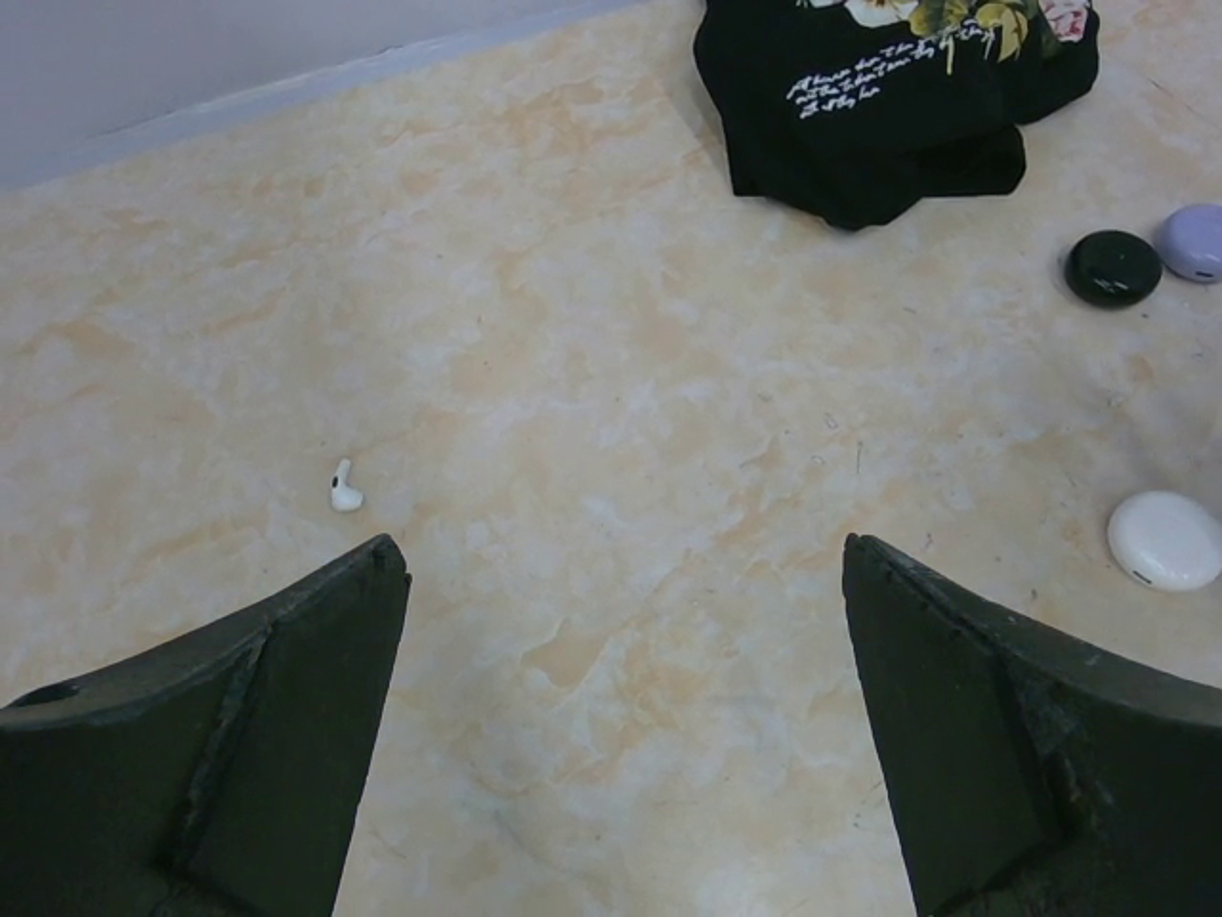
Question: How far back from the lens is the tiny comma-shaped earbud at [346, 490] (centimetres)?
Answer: 40.0

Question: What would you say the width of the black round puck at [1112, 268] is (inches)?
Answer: 1.8

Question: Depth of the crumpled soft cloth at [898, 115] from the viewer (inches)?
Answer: 16.6

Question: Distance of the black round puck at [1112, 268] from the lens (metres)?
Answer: 0.417

